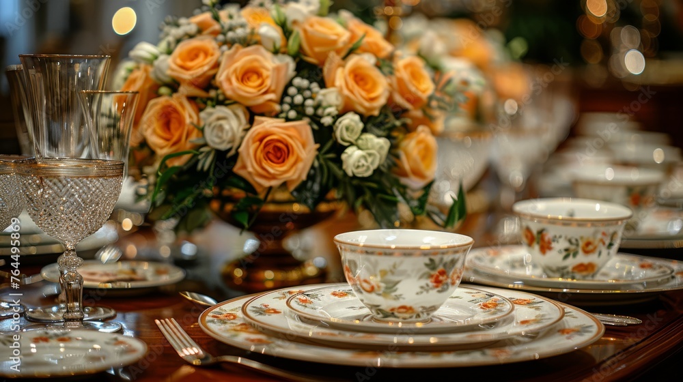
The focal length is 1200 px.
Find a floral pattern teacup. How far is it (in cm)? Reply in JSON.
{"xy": [403, 270], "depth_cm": 84.4}
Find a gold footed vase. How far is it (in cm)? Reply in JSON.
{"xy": [272, 246], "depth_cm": 114.1}
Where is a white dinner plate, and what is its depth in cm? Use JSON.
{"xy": [485, 355], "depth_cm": 78.7}
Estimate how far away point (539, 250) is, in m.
1.08
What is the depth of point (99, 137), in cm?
91.7
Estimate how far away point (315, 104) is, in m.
1.09
